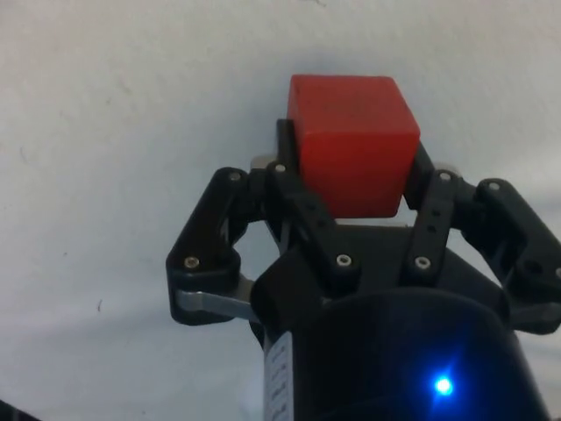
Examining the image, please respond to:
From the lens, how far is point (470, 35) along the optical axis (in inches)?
12.93

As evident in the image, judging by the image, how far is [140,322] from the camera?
524mm

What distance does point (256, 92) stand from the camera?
35.2 centimetres

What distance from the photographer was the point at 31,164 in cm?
38.9

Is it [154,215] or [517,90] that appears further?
[154,215]

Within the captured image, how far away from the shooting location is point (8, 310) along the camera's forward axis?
506 mm

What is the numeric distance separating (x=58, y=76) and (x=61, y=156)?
65 millimetres

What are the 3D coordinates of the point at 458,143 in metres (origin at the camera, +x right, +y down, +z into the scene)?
(0.126, -0.055, 0.383)

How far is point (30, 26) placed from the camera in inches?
12.54

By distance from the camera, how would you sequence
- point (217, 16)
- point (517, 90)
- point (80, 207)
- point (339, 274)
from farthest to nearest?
point (80, 207) > point (517, 90) > point (217, 16) > point (339, 274)

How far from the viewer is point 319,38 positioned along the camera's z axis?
0.327 meters

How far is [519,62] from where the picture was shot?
342 mm

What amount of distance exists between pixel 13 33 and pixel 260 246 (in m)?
0.236

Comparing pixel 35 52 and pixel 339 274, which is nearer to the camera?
pixel 339 274

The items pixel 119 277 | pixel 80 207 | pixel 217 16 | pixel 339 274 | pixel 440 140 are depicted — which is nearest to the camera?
pixel 339 274

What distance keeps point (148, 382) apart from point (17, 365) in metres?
0.138

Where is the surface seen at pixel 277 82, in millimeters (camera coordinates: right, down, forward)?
(-3, -90, 347)

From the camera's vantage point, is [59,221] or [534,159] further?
[59,221]

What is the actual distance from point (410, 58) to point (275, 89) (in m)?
0.088

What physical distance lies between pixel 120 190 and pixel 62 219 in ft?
0.195

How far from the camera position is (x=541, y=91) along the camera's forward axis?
0.356 m

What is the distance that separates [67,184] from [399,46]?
0.257 metres

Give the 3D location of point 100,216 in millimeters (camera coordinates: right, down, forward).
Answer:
(-145, -3, 426)
